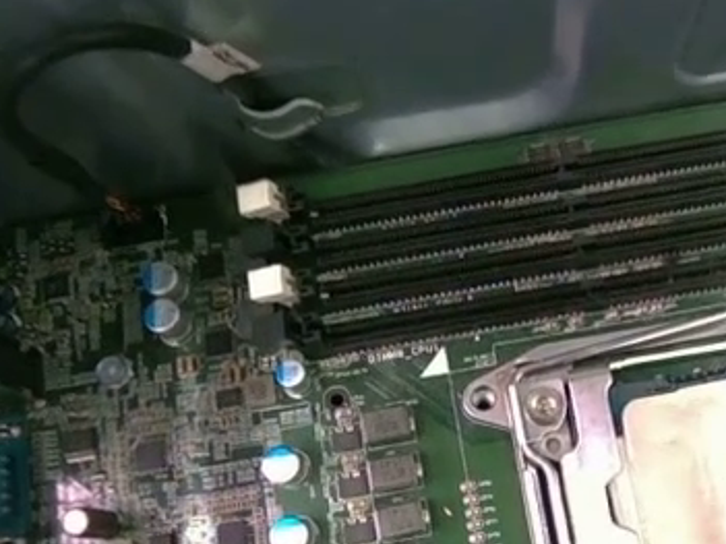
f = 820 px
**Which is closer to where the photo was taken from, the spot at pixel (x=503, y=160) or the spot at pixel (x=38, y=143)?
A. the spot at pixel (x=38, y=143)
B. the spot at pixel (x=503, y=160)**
A

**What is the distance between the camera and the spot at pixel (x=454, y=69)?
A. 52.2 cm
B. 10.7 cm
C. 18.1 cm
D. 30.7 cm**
C

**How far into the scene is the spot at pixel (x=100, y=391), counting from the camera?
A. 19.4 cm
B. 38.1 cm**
A

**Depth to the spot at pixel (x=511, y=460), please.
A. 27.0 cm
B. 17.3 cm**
B

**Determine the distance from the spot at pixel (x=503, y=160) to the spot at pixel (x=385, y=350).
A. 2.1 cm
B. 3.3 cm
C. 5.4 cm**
C

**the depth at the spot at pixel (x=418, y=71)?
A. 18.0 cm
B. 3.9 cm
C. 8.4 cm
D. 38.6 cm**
A

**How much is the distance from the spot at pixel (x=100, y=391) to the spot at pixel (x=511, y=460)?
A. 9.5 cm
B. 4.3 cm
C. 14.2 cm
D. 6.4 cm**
A

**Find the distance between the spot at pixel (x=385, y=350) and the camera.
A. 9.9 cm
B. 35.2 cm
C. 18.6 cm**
C

